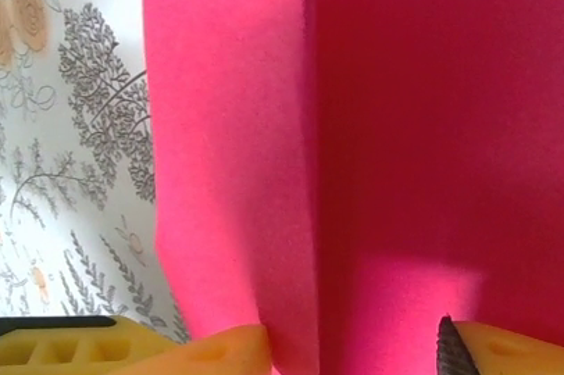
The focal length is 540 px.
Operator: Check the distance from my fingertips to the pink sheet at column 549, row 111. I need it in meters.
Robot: 0.051 m.
